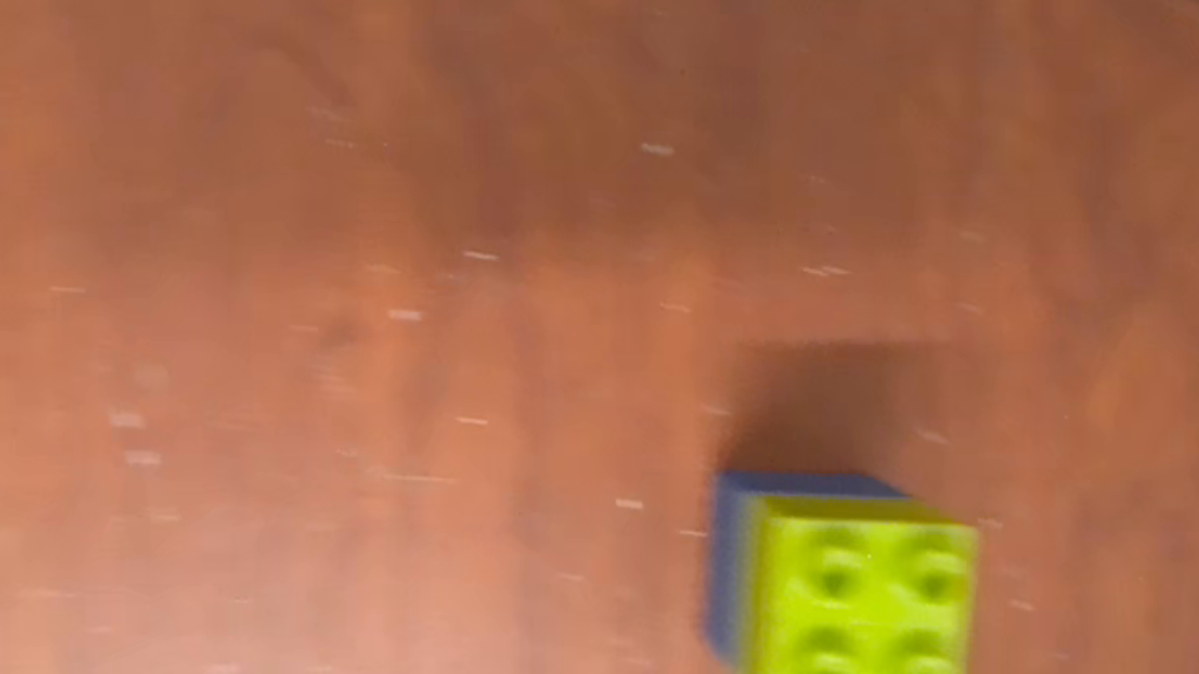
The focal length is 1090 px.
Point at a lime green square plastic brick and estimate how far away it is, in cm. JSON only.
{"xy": [862, 566], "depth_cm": 17.0}
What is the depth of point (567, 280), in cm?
20.3
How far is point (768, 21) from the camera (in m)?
0.200
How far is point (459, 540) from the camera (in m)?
0.208
